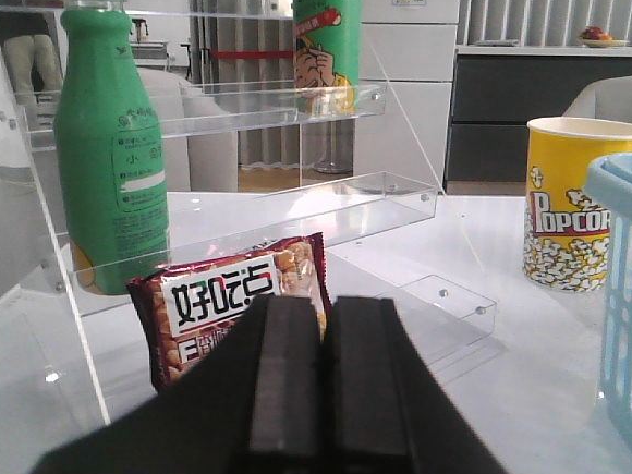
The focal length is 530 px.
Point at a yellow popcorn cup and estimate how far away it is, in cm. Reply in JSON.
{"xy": [567, 226], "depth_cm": 56.8}
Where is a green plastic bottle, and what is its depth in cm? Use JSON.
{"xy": [107, 122], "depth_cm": 32.9}
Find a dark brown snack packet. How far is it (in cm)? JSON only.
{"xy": [189, 303], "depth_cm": 33.6}
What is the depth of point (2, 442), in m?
0.372
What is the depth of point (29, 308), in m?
0.543
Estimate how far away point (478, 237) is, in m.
0.753
